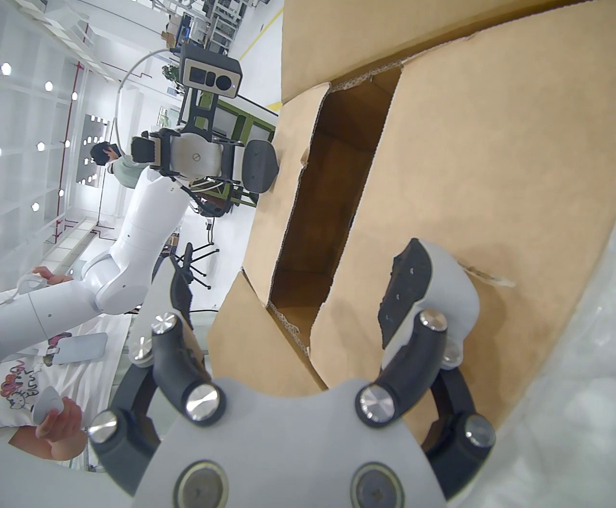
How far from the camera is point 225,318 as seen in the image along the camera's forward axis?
0.33 m

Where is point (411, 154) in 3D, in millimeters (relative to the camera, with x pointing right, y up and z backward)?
(66, 52, -129)

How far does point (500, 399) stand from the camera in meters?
0.08

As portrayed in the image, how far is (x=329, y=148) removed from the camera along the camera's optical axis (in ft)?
1.09

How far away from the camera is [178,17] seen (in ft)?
12.76

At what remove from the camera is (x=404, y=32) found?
0.422ft

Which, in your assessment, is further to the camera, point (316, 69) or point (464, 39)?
point (316, 69)

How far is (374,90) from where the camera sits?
184 millimetres

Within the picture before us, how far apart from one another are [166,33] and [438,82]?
586.5 cm

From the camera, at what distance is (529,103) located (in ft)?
0.27

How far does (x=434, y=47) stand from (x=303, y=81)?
0.482ft

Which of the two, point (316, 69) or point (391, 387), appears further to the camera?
point (316, 69)

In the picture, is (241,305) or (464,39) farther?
(241,305)

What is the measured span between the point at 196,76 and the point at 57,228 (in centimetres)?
654.1

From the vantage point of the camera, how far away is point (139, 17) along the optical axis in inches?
147.42

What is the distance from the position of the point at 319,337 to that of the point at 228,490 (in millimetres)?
140

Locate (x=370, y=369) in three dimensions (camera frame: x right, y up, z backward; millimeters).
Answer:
(43, -73, -132)

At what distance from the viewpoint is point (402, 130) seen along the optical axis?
136 millimetres

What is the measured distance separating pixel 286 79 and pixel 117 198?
610.8cm

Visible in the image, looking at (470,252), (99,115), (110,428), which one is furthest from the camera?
(99,115)

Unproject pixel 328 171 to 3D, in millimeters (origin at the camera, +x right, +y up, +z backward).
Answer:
(47, 109, -346)

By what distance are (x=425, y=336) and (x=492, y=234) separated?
58mm

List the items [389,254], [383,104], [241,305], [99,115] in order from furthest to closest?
[99,115]
[241,305]
[383,104]
[389,254]
